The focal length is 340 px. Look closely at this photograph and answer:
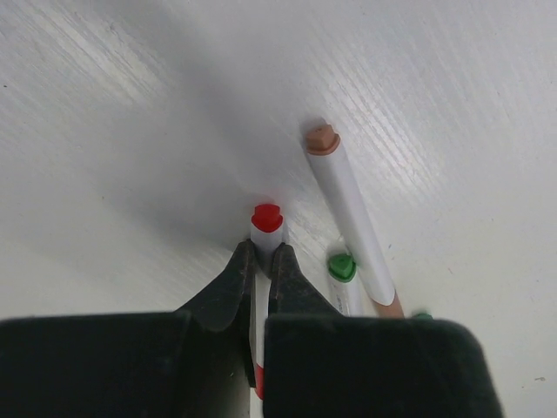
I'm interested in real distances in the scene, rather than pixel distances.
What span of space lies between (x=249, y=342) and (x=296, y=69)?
0.283 ft

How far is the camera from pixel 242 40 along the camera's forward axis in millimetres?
106

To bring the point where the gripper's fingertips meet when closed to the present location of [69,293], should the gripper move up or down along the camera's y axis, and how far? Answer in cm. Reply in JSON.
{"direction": "down", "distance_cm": 1.9}

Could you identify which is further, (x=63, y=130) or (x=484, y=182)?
(x=484, y=182)

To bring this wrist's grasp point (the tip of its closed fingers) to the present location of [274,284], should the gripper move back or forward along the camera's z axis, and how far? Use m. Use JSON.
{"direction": "back", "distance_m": 0.052}

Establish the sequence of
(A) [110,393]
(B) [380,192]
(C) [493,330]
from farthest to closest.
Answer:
(C) [493,330] > (B) [380,192] > (A) [110,393]

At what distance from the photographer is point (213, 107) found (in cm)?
11.6

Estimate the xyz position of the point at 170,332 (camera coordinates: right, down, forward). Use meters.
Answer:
(-0.013, 0.014, 0.039)

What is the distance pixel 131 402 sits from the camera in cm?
3.1

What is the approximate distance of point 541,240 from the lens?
0.548ft

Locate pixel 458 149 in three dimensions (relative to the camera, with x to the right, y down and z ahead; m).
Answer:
(0.071, -0.026, 0.136)

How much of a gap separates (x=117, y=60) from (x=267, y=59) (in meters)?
0.047

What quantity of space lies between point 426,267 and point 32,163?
0.172 m

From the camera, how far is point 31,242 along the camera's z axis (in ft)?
0.438

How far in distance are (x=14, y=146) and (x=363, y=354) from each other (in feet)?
0.439

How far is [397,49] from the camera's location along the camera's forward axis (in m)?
0.114

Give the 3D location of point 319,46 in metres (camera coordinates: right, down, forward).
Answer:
(0.013, -0.054, 0.110)

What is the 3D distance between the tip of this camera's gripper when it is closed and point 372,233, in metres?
0.047

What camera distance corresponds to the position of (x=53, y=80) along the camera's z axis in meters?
0.106

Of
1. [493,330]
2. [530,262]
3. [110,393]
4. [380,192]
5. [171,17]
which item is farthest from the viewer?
[493,330]

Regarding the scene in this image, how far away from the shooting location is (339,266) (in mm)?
153

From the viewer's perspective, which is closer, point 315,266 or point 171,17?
point 171,17

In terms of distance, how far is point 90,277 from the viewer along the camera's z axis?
0.478 ft

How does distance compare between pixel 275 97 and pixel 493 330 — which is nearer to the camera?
pixel 275 97

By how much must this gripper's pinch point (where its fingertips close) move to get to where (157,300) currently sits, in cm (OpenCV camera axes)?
(-5.1, 2.4, 0.7)

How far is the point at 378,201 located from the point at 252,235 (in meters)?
0.054
